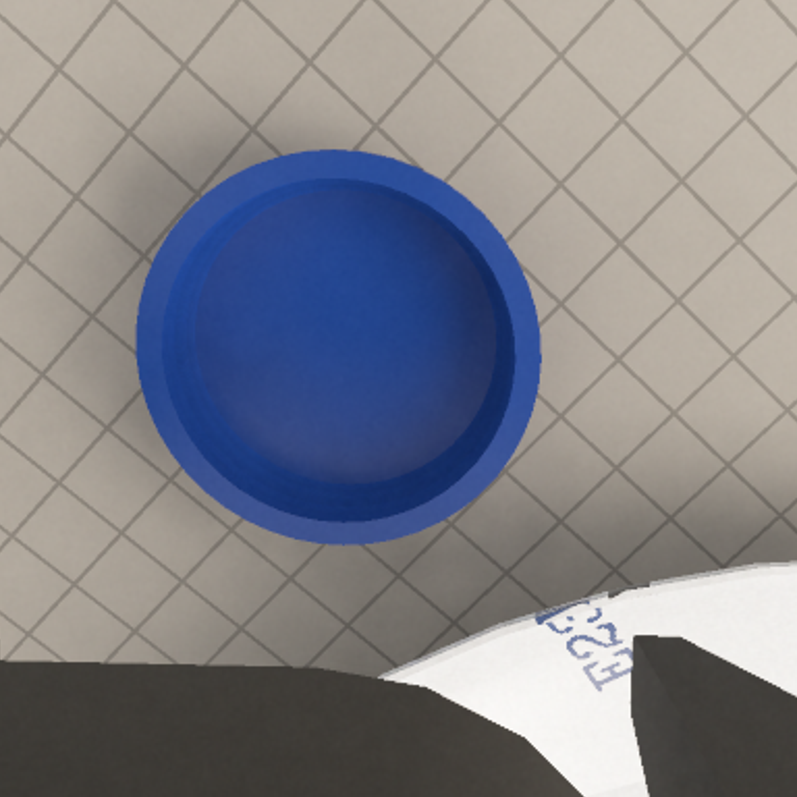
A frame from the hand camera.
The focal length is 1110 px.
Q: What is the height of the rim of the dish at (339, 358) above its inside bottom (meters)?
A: 0.009
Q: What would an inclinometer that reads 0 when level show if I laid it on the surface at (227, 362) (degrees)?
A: 0
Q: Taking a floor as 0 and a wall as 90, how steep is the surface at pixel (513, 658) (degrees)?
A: 26
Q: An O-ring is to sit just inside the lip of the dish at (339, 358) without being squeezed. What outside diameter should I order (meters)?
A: 0.047
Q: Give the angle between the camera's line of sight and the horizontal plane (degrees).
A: 74
